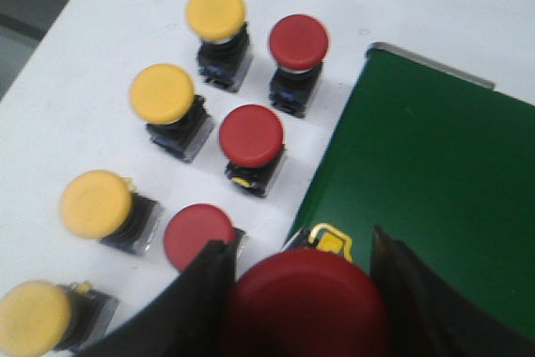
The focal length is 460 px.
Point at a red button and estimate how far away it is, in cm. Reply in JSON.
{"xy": [297, 38], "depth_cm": 28.9}
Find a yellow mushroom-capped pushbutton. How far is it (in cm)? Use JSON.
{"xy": [97, 201], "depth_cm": 26.0}
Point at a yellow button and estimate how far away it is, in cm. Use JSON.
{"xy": [216, 9], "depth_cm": 29.5}
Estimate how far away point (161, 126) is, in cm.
29.6
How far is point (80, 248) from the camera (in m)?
0.324
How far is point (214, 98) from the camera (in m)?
0.360
